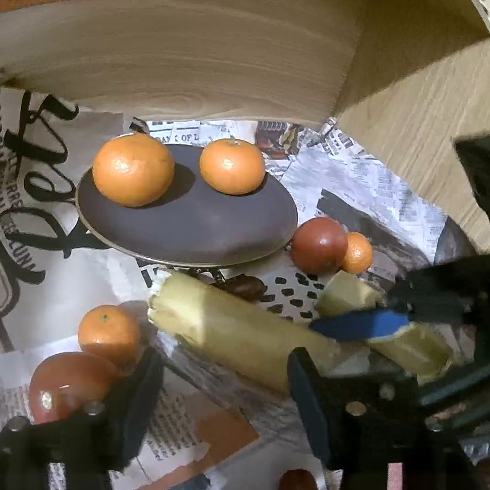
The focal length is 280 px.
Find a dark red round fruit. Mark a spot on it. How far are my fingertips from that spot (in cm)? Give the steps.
Where the fingertips would meet: at (226, 356), depth ~ 13.1 cm
Dark red round fruit: at (319, 244), depth ~ 19.8 cm
Ahead = object depth - fingertip depth = 19.8 - 13.1 = 6.7 cm
Right of the fingertips ~ 6.8 cm
Down from the fingertips ~ -6.3 cm
Total distance = sqrt(ahead**2 + right**2 + down**2) = sqrt(6.7**2 + 6.8**2 + (-6.3)**2) = 11.4 cm
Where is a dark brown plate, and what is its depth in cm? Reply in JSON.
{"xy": [195, 226], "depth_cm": 22.3}
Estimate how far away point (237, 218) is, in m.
0.241
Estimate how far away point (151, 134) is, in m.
0.320
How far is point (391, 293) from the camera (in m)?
0.145
